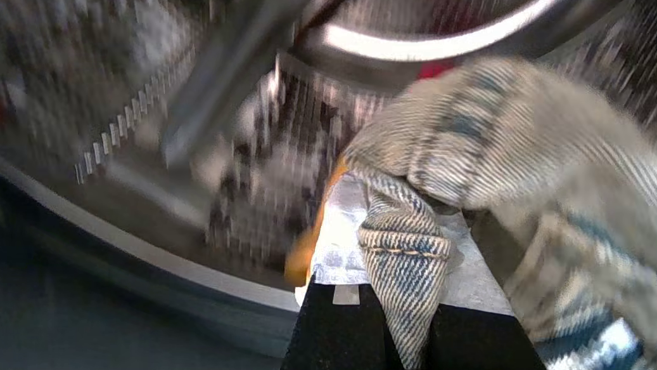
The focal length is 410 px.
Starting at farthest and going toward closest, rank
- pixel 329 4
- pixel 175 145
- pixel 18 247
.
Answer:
pixel 329 4
pixel 175 145
pixel 18 247

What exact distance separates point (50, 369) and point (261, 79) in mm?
401

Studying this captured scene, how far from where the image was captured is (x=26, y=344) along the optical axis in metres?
0.197

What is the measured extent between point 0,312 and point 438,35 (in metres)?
0.556

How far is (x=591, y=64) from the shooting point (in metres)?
0.419

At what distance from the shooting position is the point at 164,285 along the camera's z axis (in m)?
0.242

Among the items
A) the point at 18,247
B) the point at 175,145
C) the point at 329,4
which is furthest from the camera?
the point at 329,4

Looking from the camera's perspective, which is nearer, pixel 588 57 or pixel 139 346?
pixel 139 346

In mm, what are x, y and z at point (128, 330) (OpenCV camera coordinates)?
(-106, 77, 222)

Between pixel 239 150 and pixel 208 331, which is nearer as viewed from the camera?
pixel 208 331

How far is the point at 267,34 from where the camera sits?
546 millimetres

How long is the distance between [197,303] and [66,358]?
0.065m

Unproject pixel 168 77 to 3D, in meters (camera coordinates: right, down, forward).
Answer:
(-0.164, -0.110, 0.431)

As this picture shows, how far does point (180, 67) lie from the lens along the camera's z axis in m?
0.447

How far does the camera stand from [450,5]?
55.9cm

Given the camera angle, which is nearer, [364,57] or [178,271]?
[178,271]

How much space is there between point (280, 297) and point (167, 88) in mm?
277

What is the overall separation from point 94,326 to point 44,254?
4.6cm

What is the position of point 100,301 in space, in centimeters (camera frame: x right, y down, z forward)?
(-12.1, 6.2, 22.3)

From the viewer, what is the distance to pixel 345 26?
1.939 feet

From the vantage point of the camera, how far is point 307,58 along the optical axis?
588mm

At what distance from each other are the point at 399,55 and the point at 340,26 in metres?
0.095

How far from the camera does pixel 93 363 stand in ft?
0.679
